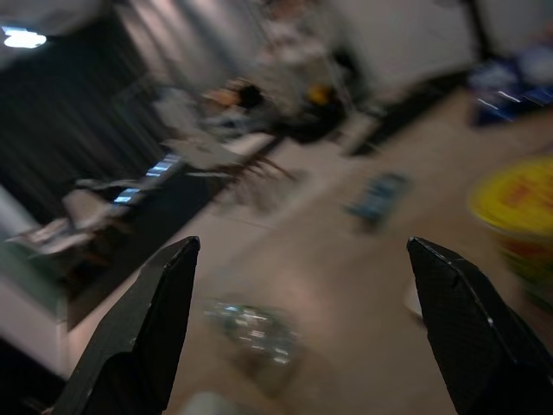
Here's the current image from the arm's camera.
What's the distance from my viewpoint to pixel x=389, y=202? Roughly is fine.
0.54 meters

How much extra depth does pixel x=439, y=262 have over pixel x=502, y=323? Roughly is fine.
0.02 meters

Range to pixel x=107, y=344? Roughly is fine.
0.06 meters

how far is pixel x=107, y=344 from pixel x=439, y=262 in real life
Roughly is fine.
0.08 meters

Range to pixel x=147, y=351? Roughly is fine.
0.07 meters

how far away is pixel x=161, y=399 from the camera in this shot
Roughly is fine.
0.07 meters

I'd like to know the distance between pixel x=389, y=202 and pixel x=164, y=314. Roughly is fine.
0.51 meters

